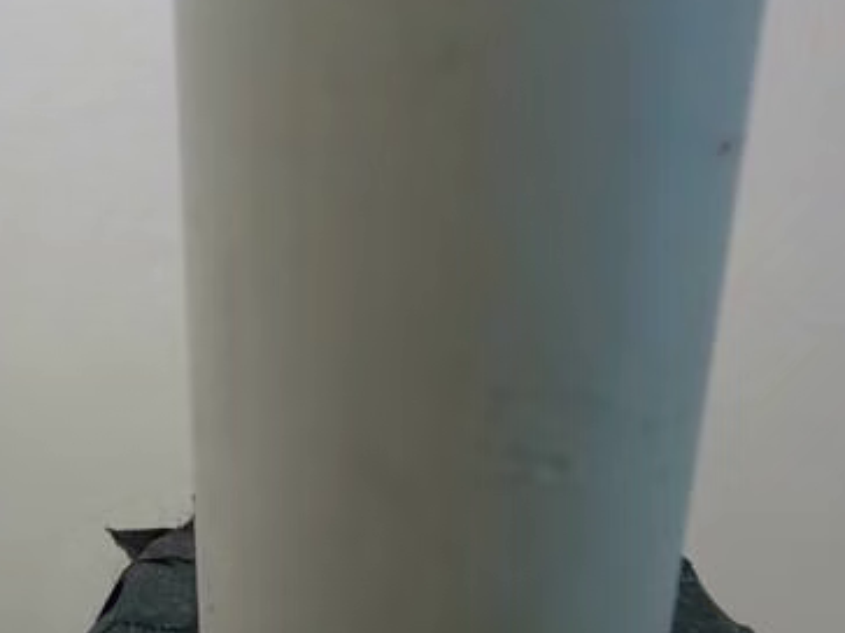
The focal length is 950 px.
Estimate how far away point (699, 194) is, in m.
0.061
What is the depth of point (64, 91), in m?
0.590
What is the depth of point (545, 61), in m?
0.057
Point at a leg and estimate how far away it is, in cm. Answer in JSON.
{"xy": [471, 431], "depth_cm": 5.5}
